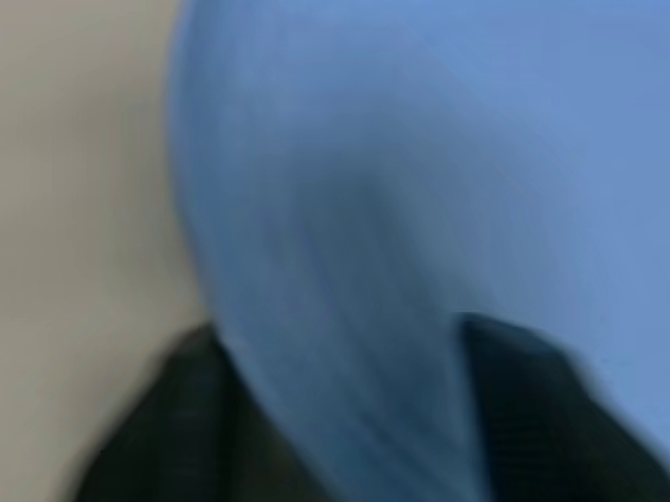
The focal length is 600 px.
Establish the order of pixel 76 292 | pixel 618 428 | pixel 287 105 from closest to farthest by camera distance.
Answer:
pixel 618 428 → pixel 76 292 → pixel 287 105

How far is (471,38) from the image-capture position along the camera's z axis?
0.145 meters

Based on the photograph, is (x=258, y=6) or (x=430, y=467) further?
(x=258, y=6)

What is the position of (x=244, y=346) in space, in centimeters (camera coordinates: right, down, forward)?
(-1.5, 1.5, 9.5)

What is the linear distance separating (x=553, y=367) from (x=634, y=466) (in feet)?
0.052

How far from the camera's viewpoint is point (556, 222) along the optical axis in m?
0.127

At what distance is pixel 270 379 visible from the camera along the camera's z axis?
0.308ft

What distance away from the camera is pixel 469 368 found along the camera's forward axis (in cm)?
9.0

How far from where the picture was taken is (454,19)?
0.476 ft

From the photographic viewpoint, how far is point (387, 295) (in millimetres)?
109

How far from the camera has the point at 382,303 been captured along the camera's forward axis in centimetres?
10.8

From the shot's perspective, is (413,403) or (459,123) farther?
(459,123)

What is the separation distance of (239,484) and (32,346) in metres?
0.040

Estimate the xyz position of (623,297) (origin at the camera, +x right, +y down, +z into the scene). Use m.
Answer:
(0.057, 0.009, 0.123)

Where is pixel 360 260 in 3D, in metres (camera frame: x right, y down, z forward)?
(0.004, 0.002, 0.110)

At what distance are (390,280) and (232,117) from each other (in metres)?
0.043

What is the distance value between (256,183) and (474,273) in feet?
0.146

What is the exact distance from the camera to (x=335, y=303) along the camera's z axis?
105 millimetres

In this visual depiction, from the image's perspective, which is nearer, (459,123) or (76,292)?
(76,292)

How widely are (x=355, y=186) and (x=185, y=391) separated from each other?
57 mm

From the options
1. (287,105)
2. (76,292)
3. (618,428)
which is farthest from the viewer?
(287,105)

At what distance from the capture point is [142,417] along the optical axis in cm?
7.1

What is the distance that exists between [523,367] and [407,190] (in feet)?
0.162
